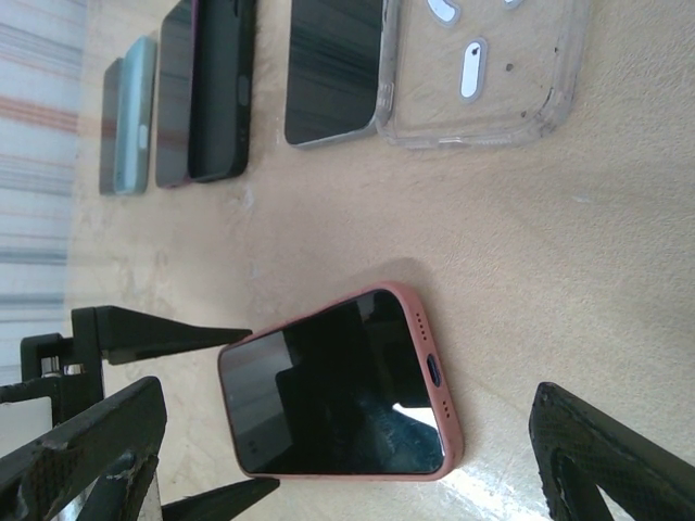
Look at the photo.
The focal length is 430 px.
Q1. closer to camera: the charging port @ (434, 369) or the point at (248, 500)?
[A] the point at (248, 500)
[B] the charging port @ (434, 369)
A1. B

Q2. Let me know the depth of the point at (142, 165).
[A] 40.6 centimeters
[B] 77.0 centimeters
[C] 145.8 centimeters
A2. A

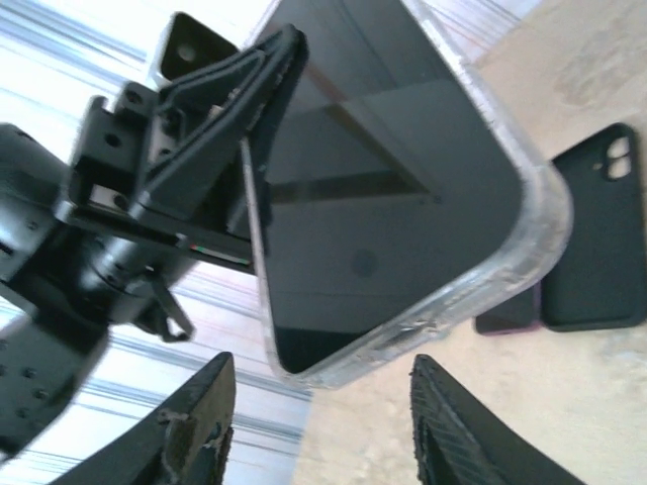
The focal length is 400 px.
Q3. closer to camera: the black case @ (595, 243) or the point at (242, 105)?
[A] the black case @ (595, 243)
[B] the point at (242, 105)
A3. B

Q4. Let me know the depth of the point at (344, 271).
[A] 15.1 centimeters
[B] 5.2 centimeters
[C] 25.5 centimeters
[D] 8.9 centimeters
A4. D

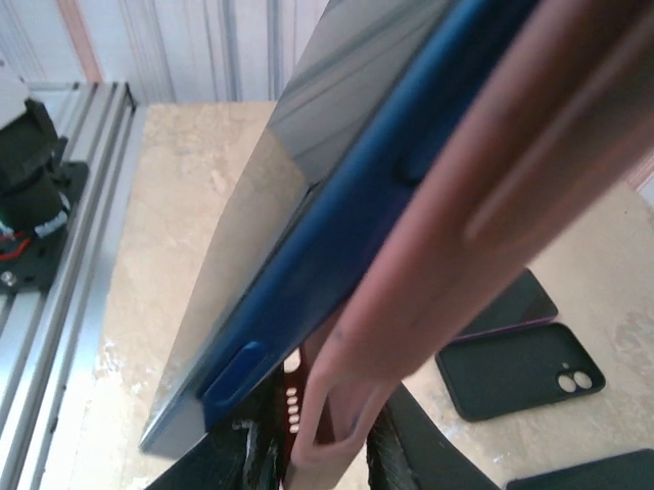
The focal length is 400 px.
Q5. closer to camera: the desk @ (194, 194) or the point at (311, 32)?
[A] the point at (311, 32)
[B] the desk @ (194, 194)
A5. B

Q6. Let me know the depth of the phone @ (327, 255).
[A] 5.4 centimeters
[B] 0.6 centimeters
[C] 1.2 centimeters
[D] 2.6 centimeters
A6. A

